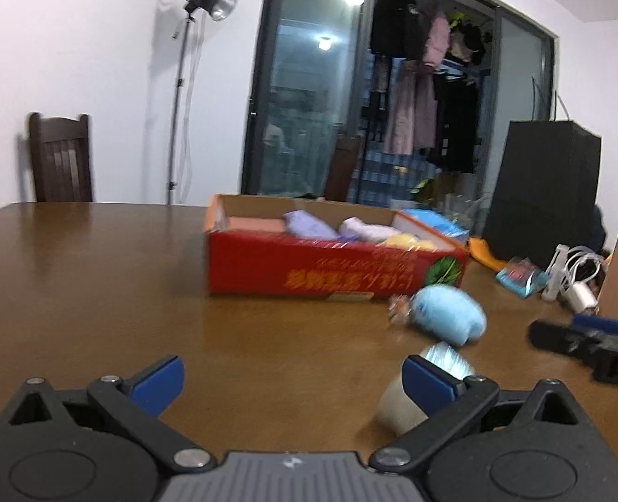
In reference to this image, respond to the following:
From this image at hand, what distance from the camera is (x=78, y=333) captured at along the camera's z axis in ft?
0.81

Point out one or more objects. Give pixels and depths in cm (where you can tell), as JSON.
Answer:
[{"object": "table", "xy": [65, 288], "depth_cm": 31.4}, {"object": "shiny packet", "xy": [406, 402]}, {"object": "blue plush", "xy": [449, 313], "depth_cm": 32.7}, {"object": "red box", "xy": [333, 266], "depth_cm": 37.5}]

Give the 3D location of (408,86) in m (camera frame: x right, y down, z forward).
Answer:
(0.967, -1.603, 2.978)

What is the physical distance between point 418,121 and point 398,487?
11.423ft

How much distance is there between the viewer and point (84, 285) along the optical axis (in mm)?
329

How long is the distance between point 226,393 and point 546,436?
211 millimetres

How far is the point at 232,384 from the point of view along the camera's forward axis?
0.764 ft

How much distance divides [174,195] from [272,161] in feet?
2.11

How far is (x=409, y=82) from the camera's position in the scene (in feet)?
9.73

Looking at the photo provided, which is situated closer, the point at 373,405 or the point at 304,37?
the point at 373,405

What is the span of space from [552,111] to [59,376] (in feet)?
10.43

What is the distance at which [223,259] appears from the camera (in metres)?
0.35

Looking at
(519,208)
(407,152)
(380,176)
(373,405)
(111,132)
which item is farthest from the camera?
(380,176)

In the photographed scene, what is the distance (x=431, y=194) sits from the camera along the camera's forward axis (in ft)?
12.75

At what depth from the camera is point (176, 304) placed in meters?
0.33

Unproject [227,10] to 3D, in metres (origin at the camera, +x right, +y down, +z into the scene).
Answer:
(-0.407, -1.271, 1.447)

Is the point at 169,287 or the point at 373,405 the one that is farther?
the point at 169,287

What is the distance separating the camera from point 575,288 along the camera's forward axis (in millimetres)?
460
